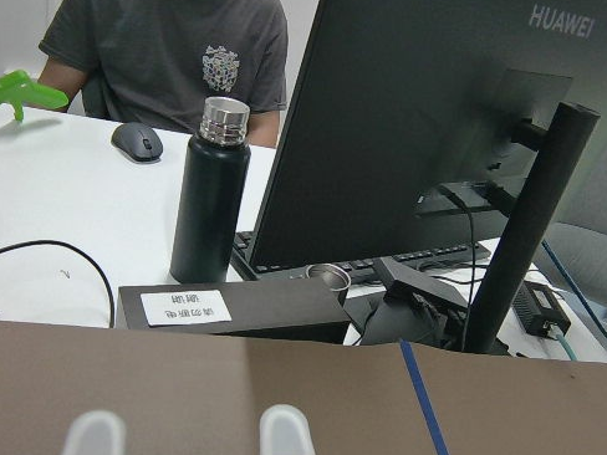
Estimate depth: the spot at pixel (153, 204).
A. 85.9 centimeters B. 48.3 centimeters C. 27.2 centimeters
A.
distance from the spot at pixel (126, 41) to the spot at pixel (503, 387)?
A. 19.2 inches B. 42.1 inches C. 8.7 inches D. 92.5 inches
B.
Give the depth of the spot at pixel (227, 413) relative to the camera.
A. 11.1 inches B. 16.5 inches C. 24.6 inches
B.
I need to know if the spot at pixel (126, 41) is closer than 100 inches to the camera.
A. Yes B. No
A.
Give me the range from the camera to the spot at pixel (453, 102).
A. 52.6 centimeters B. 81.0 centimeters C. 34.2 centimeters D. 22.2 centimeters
A.
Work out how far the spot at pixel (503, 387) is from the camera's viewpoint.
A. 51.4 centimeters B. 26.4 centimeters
A.
